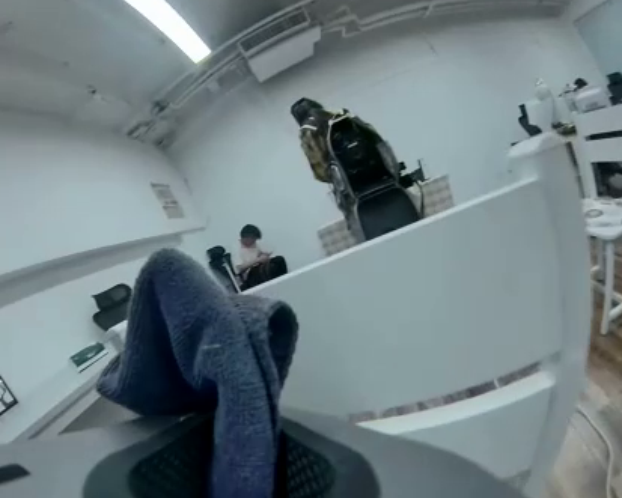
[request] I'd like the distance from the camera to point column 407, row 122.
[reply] 120.6 inches
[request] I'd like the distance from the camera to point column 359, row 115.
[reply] 121.9 inches
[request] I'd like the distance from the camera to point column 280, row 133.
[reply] 126.0 inches
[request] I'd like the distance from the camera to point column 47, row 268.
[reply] 36.9 inches
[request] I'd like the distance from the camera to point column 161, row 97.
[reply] 87.5 inches
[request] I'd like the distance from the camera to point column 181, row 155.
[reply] 128.7 inches
